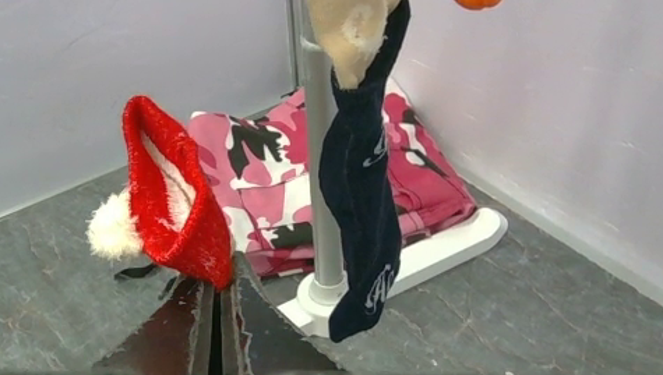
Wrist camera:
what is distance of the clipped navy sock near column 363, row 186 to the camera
It's 10 inches away.

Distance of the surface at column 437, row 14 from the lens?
Roughly 26 inches from the viewpoint.

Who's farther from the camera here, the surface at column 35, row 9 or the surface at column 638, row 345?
The surface at column 35, row 9 lies farther out.

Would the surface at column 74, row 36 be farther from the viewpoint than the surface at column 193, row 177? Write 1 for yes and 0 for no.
1

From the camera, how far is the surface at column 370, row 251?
Somewhere near 11 inches.

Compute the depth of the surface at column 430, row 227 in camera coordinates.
Approximately 23 inches.

